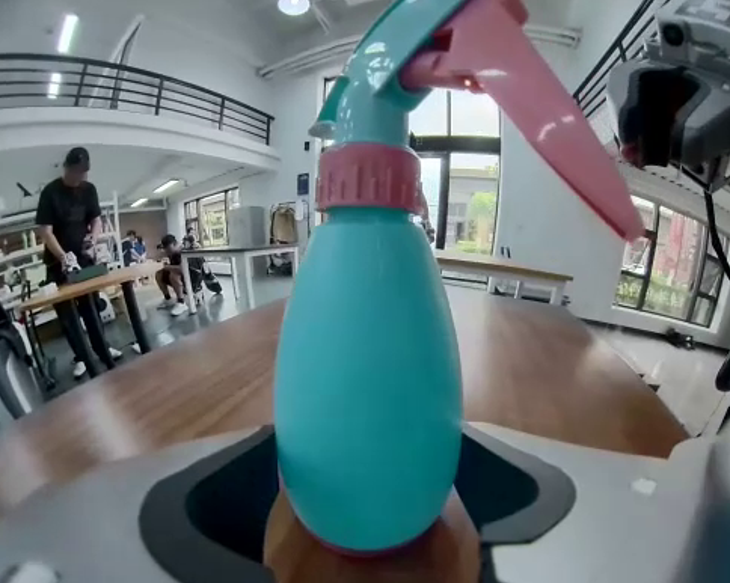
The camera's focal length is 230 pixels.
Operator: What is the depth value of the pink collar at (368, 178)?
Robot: Around 7 centimetres.
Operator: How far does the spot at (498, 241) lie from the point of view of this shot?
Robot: It's about 334 centimetres away.
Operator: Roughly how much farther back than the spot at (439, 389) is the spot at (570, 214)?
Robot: It's 273 centimetres farther away.
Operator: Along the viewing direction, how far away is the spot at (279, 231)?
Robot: It's roughly 443 centimetres from the lens.
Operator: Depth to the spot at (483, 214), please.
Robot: It's roughly 364 centimetres from the lens.
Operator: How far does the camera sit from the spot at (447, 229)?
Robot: I'd say 394 centimetres.
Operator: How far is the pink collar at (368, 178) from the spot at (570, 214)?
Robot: About 439 centimetres, straight-line.
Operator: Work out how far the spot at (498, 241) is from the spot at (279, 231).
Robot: About 400 centimetres, straight-line.
